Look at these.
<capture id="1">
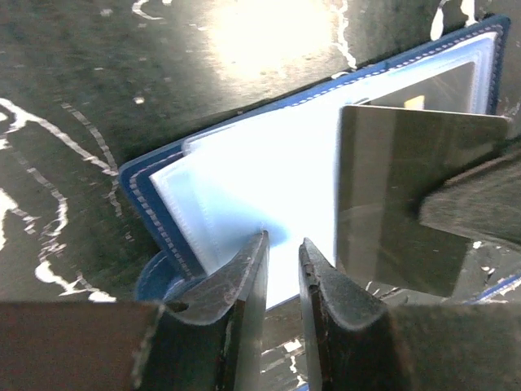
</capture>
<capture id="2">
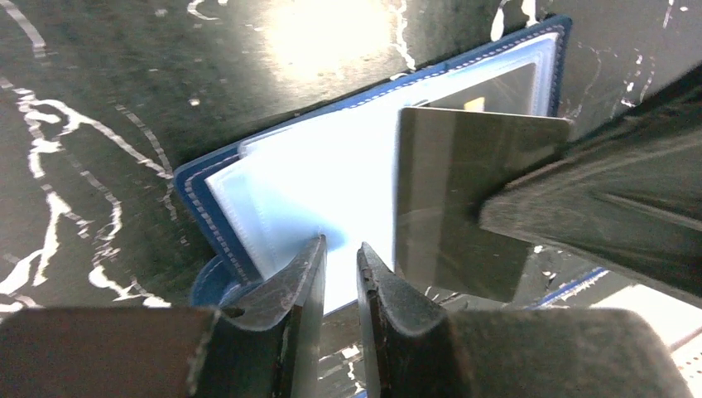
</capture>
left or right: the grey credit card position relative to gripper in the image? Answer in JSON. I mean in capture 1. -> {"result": "right"}
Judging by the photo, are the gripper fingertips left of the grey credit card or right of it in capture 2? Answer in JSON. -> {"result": "left"}
